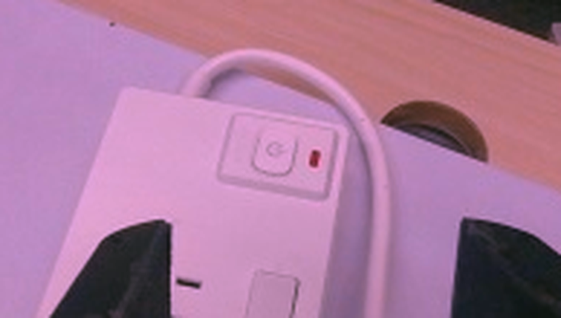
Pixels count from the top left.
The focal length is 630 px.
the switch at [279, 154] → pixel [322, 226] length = 3 centimeters
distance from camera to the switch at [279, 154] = 22 centimeters
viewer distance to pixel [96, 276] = 8 centimeters
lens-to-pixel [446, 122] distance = 29 centimeters
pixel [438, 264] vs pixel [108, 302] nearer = pixel [108, 302]
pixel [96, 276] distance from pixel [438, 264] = 17 centimeters
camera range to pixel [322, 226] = 20 centimeters
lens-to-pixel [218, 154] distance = 22 centimeters
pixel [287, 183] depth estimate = 21 centimeters
